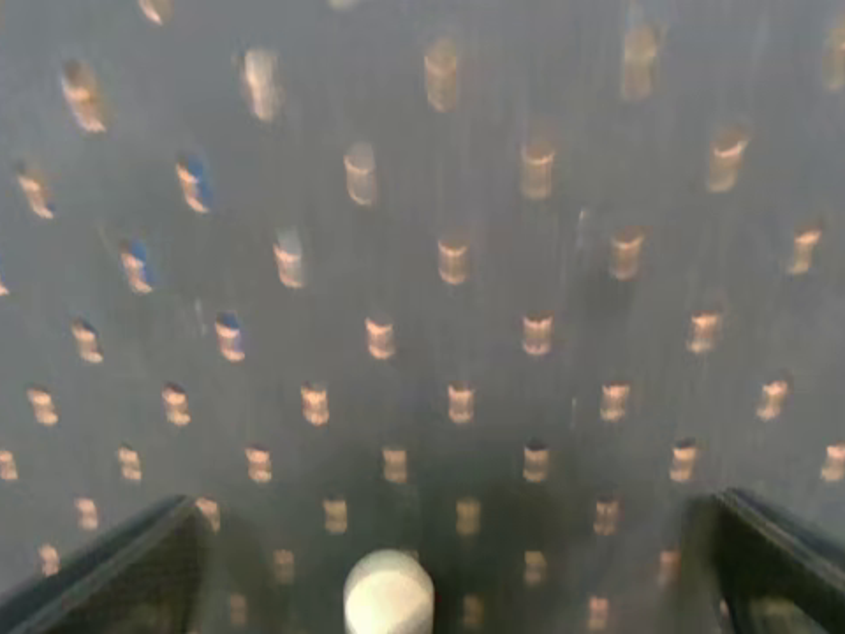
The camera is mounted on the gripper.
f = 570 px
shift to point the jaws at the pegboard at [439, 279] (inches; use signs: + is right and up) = (-0.1, +1.6)
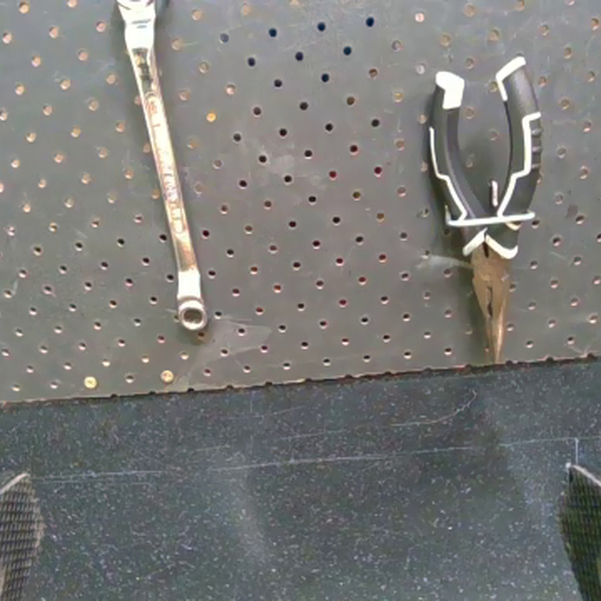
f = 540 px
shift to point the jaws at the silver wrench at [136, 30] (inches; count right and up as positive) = (-3.5, +3.0)
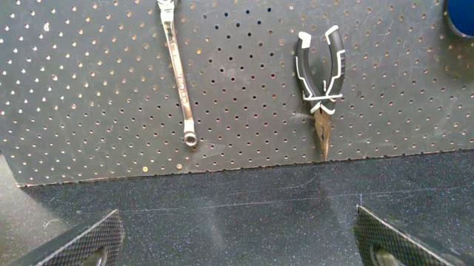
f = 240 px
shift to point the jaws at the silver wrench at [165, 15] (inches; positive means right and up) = (-3.5, +2.9)
